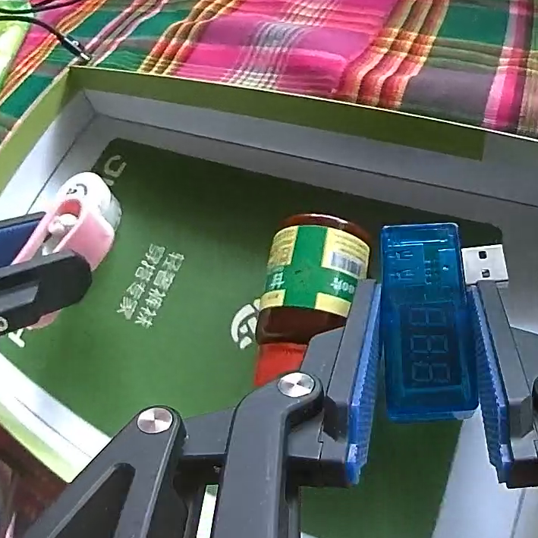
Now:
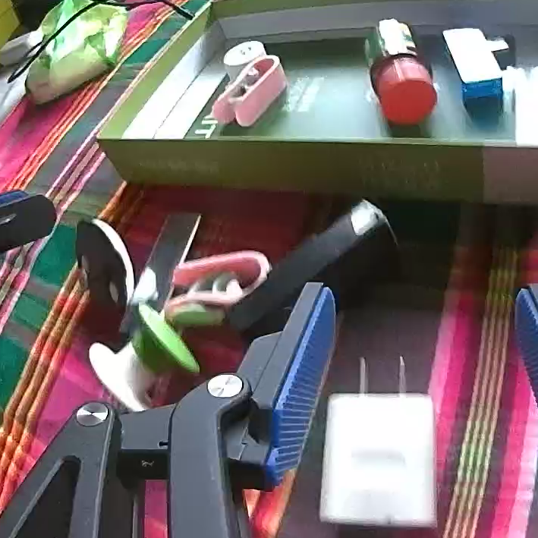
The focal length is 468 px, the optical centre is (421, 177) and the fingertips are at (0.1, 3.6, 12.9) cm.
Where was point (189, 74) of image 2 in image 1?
[39, 175]
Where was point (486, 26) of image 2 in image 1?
[461, 194]
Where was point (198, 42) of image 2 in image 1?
[51, 128]
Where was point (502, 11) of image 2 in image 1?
[493, 180]
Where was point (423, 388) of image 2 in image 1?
out of view
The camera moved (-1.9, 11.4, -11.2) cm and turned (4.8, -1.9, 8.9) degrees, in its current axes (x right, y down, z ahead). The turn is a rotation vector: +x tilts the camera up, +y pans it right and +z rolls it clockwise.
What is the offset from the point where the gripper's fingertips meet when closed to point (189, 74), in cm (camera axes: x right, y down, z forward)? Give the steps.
In image 1: (39, 175)
Lens distortion: too large to triangulate
Depth ≈ 28.4 cm
Right of the camera ≈ -15.7 cm
Down from the camera ≈ -7.0 cm
Offset = (right, down, depth) - fingertips = (-15.7, -7.0, 28.4) - (0.1, 3.6, 12.9) = (-15.8, -10.6, 15.5) cm
Would the fingertips close on that exact spot? no
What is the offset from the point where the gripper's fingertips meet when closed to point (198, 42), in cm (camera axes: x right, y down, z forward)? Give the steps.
In image 1: (51, 128)
Lens distortion: too large to triangulate
Depth ≈ 29.1 cm
Right of the camera ≈ -15.6 cm
Down from the camera ≈ -9.4 cm
Offset = (right, down, depth) - fingertips = (-15.6, -9.4, 29.1) - (0.1, 3.6, 12.9) = (-15.7, -13.0, 16.2) cm
Would the fingertips close on that exact spot? no
